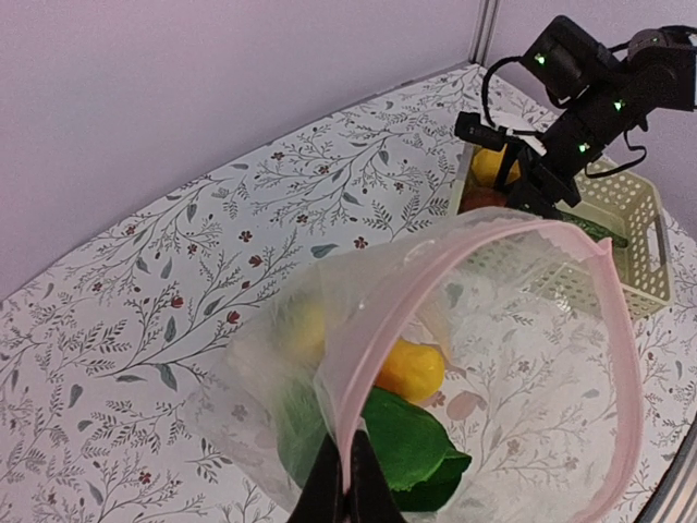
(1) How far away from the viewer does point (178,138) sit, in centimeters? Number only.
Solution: 45.6
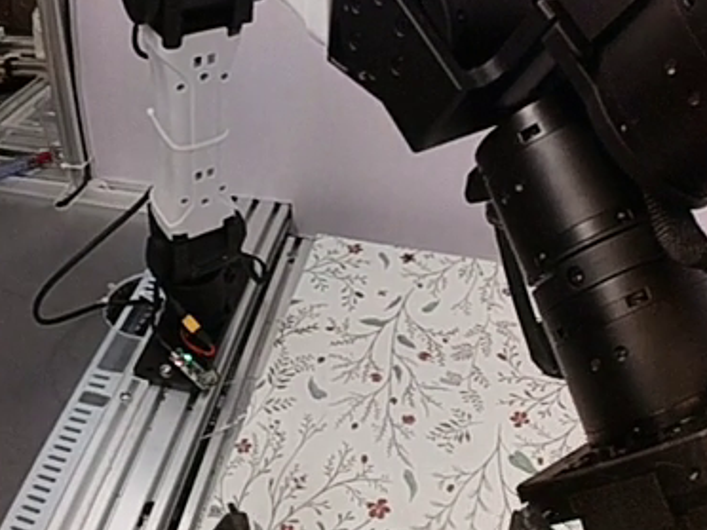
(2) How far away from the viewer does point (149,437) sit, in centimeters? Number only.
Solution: 54.4
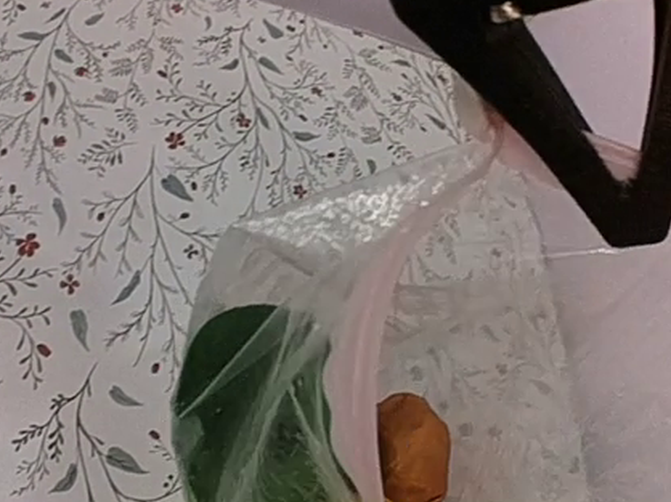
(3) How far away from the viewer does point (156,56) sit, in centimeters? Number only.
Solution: 50.3
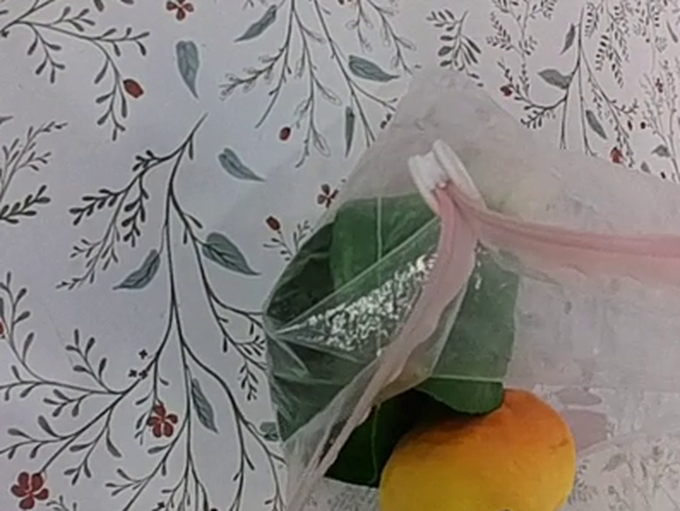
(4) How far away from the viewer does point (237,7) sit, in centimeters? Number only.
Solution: 30.1
